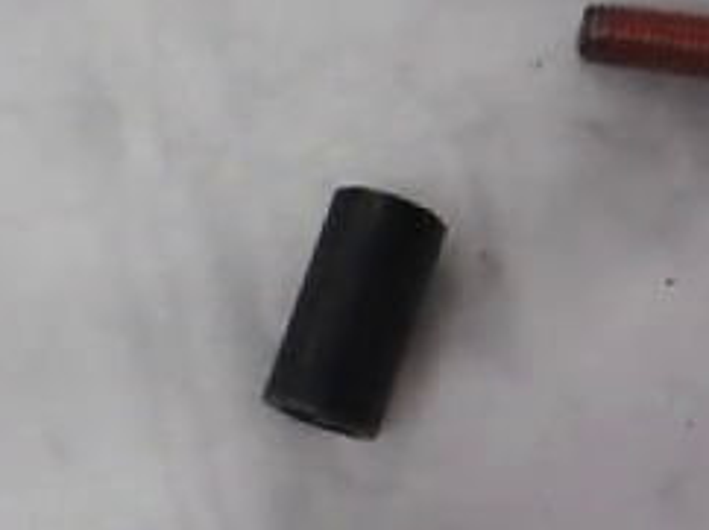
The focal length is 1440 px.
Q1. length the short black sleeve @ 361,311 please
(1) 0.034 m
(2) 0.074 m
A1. 1

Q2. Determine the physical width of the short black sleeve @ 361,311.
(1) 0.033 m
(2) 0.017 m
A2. 2

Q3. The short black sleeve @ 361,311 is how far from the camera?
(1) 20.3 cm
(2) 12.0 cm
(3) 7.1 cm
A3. 1

